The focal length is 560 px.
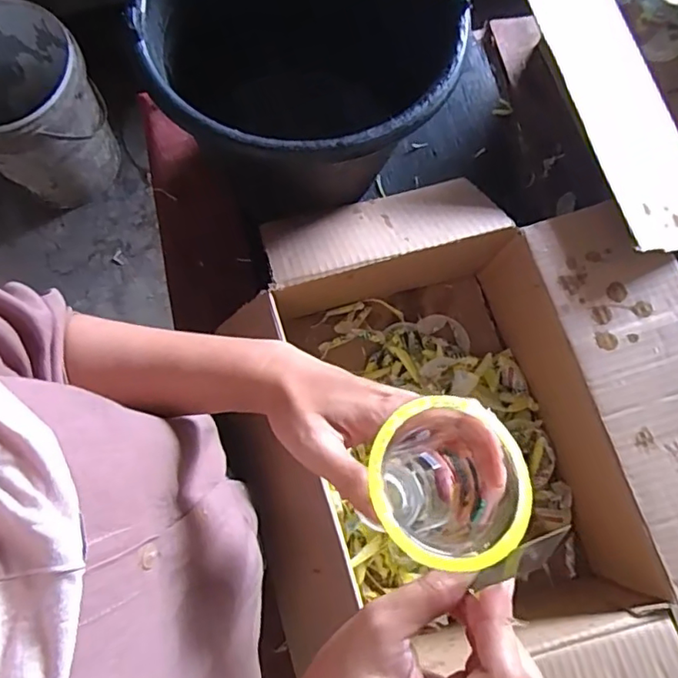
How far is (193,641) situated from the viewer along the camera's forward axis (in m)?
0.285

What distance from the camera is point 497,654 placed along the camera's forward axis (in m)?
0.222

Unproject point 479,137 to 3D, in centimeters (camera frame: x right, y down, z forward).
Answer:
(17.1, -24.8, 69.5)

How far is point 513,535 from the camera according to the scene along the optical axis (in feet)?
0.821

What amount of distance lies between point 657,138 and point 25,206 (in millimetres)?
1317

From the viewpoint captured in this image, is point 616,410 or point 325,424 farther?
point 616,410

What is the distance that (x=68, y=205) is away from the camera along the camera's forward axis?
1.328m

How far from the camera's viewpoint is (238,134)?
1.411ft

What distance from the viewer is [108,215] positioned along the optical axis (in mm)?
1339

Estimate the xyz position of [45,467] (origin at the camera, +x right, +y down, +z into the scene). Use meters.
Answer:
(-0.117, 0.051, 0.220)

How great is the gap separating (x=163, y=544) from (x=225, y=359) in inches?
4.00

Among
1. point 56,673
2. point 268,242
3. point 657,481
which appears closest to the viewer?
point 56,673

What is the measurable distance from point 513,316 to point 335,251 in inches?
9.51

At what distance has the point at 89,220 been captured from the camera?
4.385 feet

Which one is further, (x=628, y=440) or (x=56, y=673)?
(x=628, y=440)

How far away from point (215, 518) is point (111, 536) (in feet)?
0.395

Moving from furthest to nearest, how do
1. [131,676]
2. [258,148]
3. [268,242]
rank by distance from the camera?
[268,242]
[258,148]
[131,676]

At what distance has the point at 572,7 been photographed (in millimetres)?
574

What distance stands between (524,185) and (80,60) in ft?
2.931

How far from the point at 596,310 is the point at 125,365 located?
398 mm

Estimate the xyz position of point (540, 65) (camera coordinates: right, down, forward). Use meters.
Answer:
(0.254, -0.347, 0.717)

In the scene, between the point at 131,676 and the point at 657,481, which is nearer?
the point at 131,676

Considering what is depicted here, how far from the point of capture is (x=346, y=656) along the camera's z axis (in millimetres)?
245
